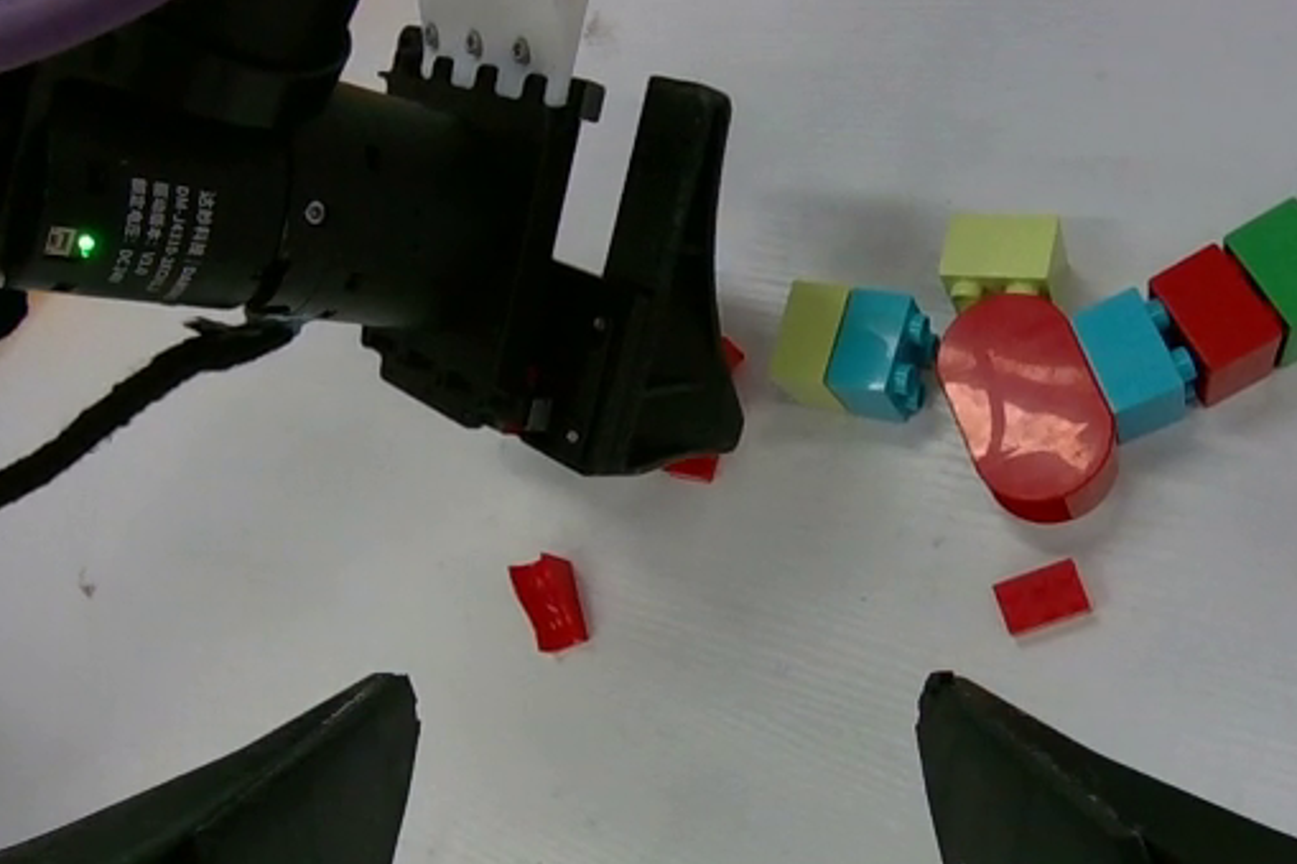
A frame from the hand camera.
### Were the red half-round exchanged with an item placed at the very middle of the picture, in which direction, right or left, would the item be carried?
right

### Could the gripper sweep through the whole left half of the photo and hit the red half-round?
no

